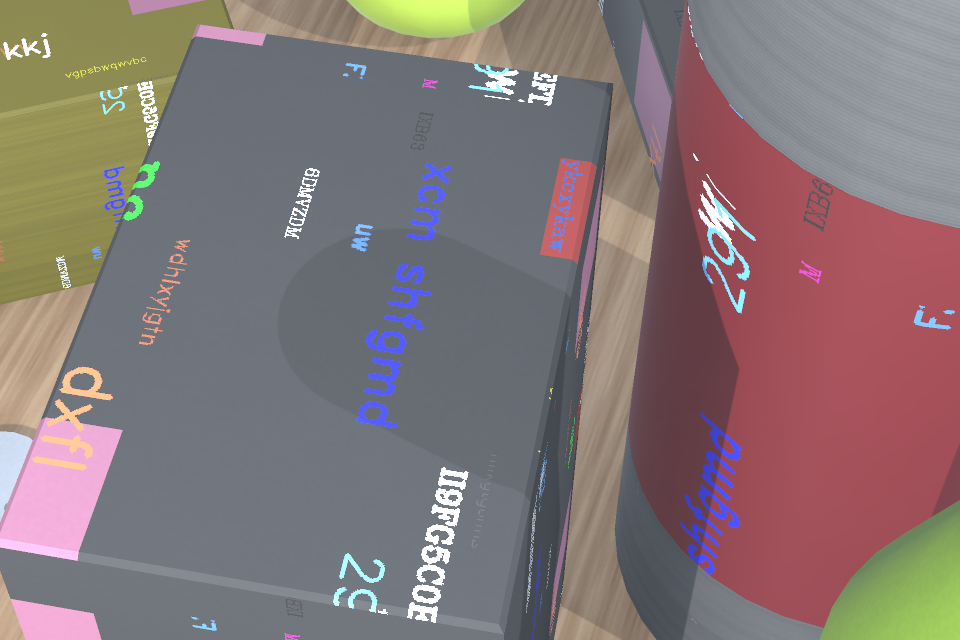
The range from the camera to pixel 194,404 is 0.24m.
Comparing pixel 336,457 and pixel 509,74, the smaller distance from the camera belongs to pixel 336,457.
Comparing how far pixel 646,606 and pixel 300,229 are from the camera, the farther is pixel 646,606.
